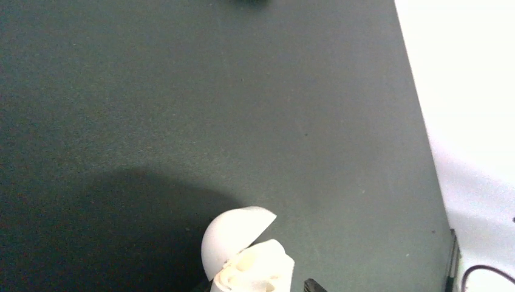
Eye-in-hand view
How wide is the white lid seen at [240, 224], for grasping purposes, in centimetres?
About 1.8 centimetres.
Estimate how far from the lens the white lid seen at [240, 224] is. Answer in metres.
It's roughly 0.110 metres from the lens.
